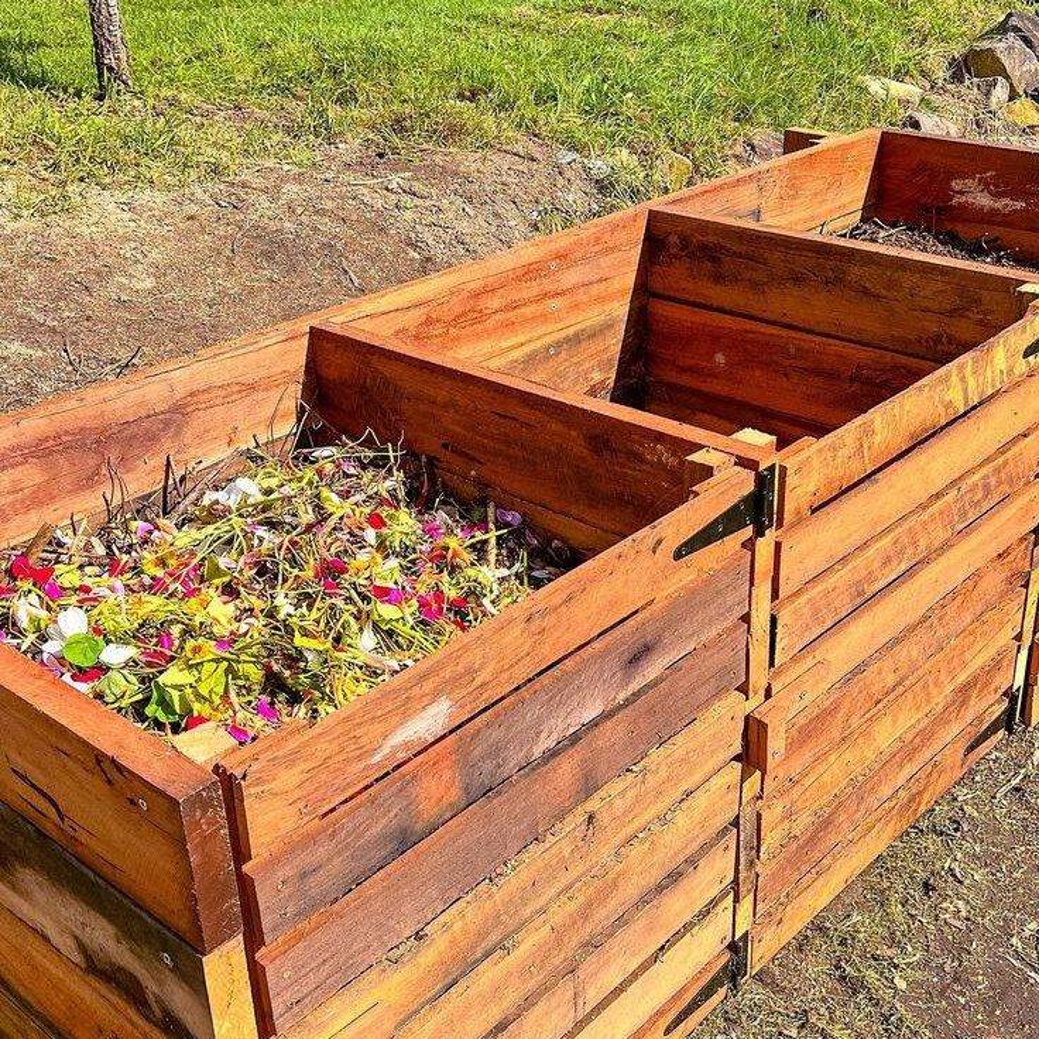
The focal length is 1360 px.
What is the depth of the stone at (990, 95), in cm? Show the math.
Edges: (974, 87), (1009, 87)
True span ≈ 25.7 cm
Span in pixels = 1009 - 974 = 35 px
Distance from the camera = focal length × true span / span in pixels = 1360 × 25.7 / 35 = 998.6 cm
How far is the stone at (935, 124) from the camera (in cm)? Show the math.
Edges: (903, 119), (960, 131)
True span ≈ 37.7 cm
Span in pixels = √((960 - 903)² + (131 - 119)²) = 58 px
Distance from the camera = focal length × true span / span in pixels = 1360 × 37.7 / 58 = 884.0 cm
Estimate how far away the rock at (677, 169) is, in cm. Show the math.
Edges: (671, 151), (671, 191)
True span ≈ 23.6 cm
Span in pixels = 191 - 151 = 40 px
Distance from the camera = focal length × true span / span in pixels = 1360 × 23.6 / 40 = 802.4 cm
